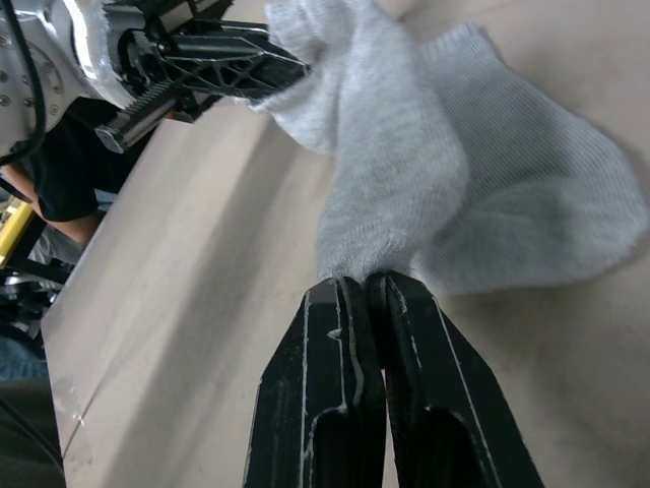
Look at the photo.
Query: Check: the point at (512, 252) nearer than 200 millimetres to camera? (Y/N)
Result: Y
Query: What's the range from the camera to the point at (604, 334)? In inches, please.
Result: 4.2 inches
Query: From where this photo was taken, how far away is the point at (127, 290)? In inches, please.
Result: 15.4 inches
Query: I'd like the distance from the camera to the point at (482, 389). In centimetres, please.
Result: 6.1 centimetres
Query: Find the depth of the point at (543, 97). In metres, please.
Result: 0.152 metres
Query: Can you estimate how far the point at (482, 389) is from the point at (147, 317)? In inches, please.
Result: 12.6 inches
